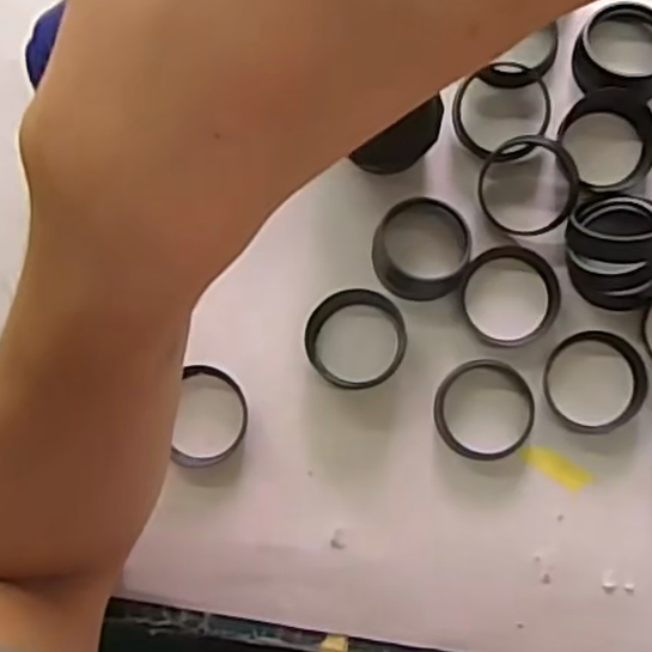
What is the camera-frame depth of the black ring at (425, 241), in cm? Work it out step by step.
Edge pixels: (421, 196), (421, 302)
Actual size across the view ≈ 4.7 cm
Size in the image = 302 - 196 = 106 px
Focal length ≈ 830 px
Distance = focal length * actual size / size in the image = 830 * 4.7 / 106 = 36.8 cm
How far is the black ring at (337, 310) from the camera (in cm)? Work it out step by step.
Edge pixels: (303, 340), (408, 340)
Actual size across the view ≈ 4.7 cm
Size in the image = 408 - 303 = 105 px
Distance = focal length * actual size / size in the image = 830 * 4.7 / 105 = 37.2 cm
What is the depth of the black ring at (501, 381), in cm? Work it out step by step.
Edge pixels: (485, 357), (485, 463)
Actual size across the view ≈ 4.6 cm
Size in the image = 463 - 357 = 106 px
Distance = focal length * actual size / size in the image = 830 * 4.6 / 106 = 36.0 cm
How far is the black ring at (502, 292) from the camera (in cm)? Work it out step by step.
Edge pixels: (509, 243), (509, 350)
Actual size across the view ≈ 4.7 cm
Size in the image = 350 - 243 = 107 px
Distance = focal length * actual size / size in the image = 830 * 4.7 / 107 = 36.5 cm
